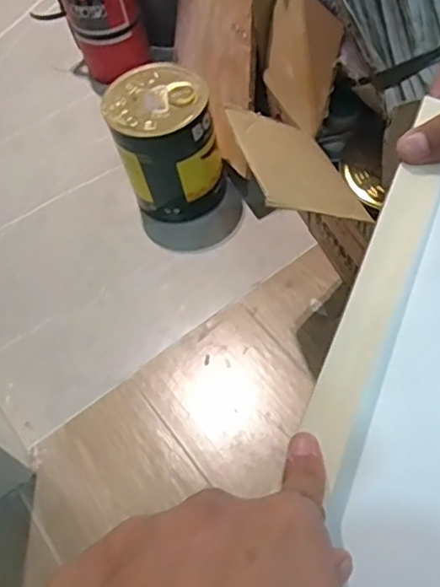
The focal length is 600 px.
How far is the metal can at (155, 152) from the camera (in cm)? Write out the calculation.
Endpoints: (141, 66), (201, 216)
Real size ≈ 26.8 cm
Apparent size = √((201 - 141)² + (216 - 66)²) = 162 px
Depth = focal length · real size / apparent size = 600 · 26.8 / 162 = 99.3 cm
